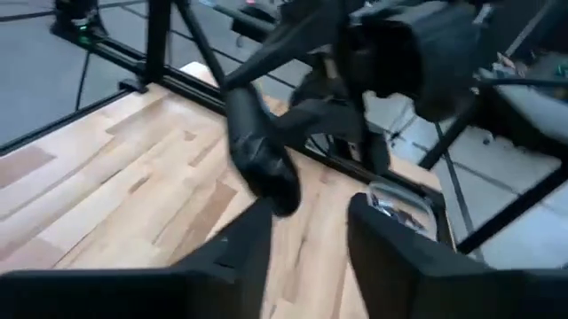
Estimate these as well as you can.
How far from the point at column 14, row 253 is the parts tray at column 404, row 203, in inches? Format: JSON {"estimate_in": 26.0}
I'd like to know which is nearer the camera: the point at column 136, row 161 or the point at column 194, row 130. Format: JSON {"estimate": "point at column 136, row 161"}
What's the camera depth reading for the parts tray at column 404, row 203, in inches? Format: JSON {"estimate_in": 25.1}
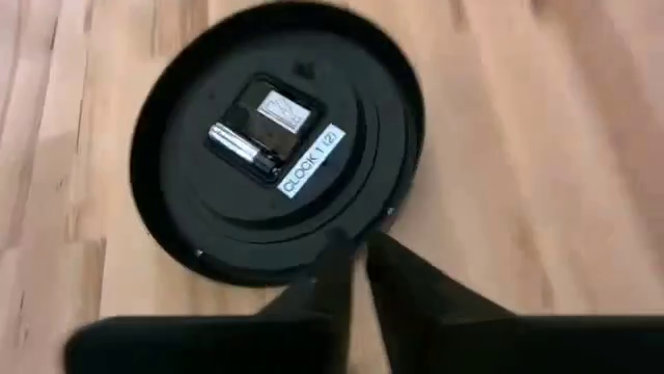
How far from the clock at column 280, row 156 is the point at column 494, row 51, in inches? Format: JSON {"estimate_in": 6.5}
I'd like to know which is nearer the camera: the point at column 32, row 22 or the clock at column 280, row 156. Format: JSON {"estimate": "clock at column 280, row 156"}
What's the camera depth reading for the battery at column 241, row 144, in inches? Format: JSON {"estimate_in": 8.8}
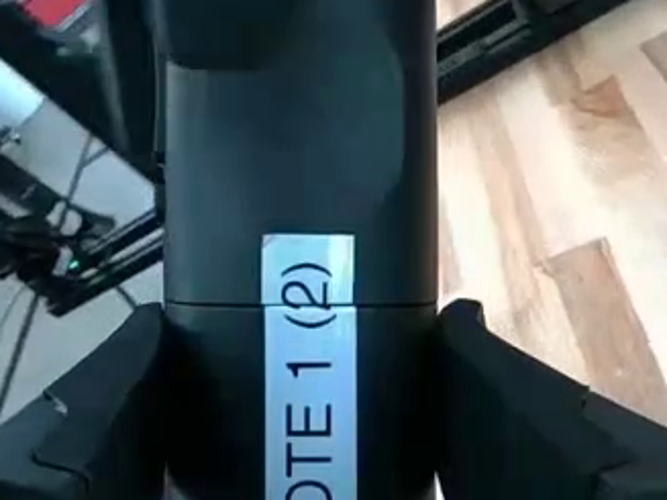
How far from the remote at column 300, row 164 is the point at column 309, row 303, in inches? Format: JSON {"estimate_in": 0.7}
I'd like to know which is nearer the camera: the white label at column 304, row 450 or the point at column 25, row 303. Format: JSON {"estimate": "white label at column 304, row 450"}
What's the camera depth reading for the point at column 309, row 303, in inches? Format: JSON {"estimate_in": 3.6}
